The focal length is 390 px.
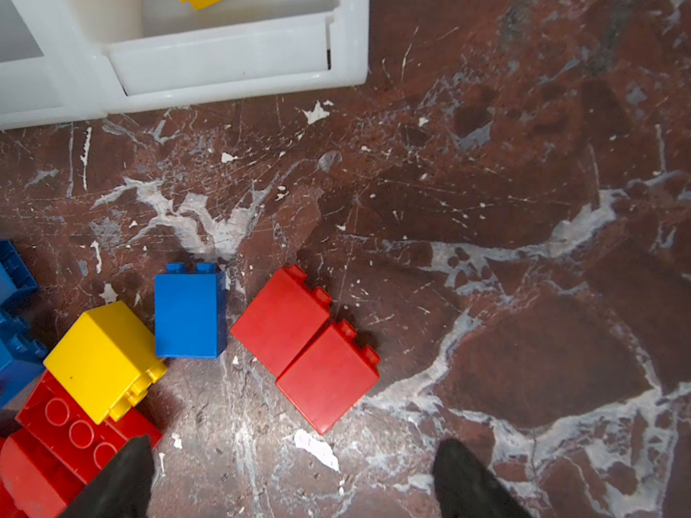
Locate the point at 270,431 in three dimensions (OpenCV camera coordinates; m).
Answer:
(-0.041, 0.082, 0.207)

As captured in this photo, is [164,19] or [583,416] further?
[583,416]

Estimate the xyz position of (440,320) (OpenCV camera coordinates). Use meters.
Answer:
(0.044, 0.027, 0.203)

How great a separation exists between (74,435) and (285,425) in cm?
10.5

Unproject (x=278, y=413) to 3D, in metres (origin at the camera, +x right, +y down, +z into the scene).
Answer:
(-0.036, 0.074, 0.206)

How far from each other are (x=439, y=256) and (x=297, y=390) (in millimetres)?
91

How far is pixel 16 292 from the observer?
0.186m

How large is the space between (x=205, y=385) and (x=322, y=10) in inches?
7.42

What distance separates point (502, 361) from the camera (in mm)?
205

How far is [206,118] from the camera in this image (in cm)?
19.3

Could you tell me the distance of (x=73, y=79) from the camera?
0.148 m

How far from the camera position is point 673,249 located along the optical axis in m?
0.201

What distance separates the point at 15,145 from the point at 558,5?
0.941 ft

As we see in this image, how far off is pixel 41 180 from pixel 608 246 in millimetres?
290

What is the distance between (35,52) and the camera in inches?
7.28

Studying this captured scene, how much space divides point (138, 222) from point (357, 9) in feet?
0.477

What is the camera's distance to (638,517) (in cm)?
21.0

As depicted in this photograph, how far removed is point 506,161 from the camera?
19.7 cm

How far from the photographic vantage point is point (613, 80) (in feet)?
0.640
